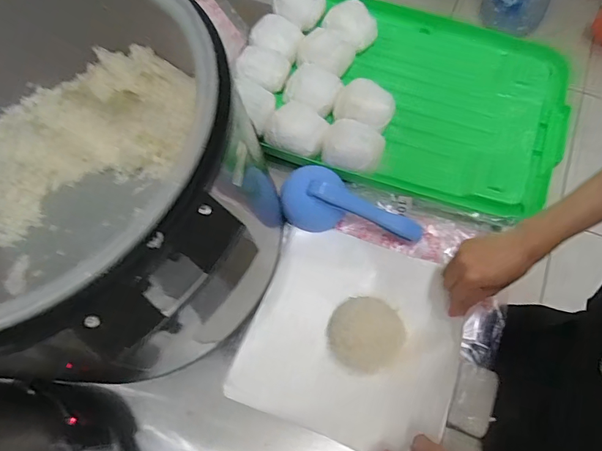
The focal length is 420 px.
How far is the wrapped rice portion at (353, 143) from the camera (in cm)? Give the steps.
Edge pixels: (325, 137), (381, 157)
Physical size ~ 9.1 cm
Size in the image = sqrt((381 - 325)**2 + (157 - 137)**2) = 59 px
Depth = focal length * physical size / size in the image = 420 * 9.1 / 59 = 64.8 cm
